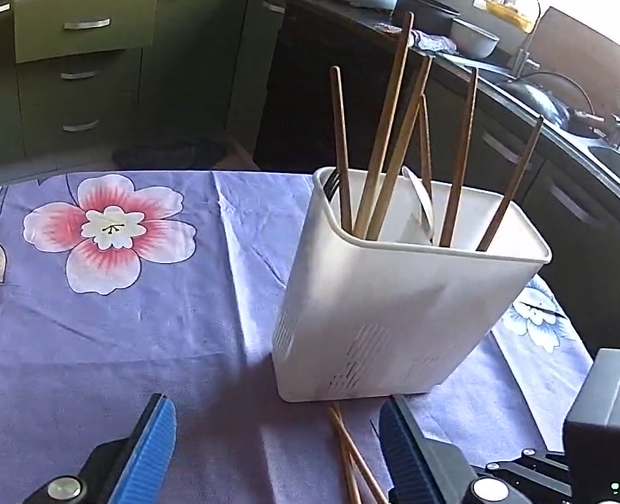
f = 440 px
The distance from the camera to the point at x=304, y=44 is 1295 millimetres.
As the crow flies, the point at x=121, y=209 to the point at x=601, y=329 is 838 millimetres.
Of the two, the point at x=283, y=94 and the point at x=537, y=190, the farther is the point at x=283, y=94.
